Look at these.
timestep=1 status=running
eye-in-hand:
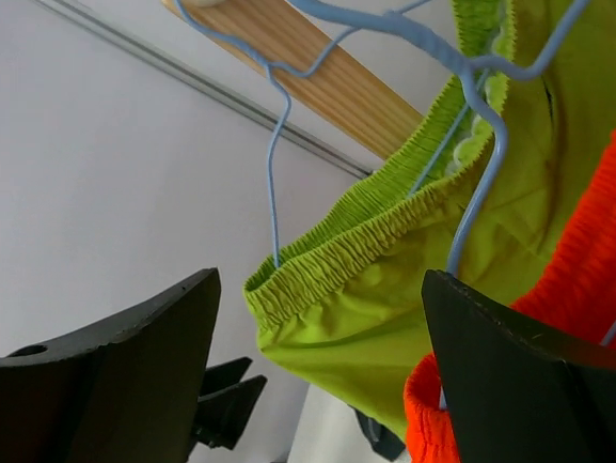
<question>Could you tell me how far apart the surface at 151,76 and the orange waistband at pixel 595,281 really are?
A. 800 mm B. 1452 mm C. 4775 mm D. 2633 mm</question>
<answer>A</answer>
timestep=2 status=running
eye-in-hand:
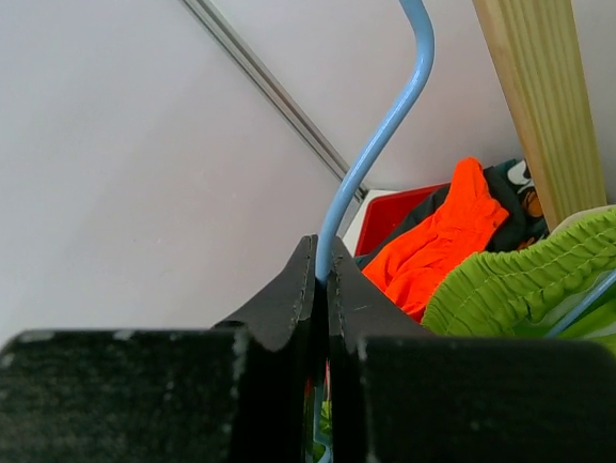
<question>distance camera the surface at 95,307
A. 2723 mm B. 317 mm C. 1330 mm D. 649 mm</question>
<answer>D</answer>
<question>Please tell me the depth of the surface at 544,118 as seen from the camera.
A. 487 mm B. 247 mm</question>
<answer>B</answer>
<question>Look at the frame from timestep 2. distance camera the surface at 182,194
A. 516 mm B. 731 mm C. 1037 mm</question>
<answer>B</answer>
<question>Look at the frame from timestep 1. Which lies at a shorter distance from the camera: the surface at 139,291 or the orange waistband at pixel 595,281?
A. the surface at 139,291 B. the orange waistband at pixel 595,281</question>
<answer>B</answer>
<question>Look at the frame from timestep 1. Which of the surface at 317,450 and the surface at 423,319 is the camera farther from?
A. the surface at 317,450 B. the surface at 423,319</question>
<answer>A</answer>
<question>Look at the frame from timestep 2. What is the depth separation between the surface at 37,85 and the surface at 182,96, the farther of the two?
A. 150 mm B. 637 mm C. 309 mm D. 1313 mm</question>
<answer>A</answer>
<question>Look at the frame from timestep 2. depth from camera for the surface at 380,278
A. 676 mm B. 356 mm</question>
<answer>A</answer>
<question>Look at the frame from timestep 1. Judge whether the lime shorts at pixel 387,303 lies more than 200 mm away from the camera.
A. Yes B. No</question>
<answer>A</answer>
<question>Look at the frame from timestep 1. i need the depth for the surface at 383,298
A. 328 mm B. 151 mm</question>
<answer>A</answer>
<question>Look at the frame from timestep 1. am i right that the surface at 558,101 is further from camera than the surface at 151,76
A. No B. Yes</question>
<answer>A</answer>
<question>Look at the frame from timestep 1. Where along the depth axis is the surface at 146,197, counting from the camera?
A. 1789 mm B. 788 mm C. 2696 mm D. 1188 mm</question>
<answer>B</answer>
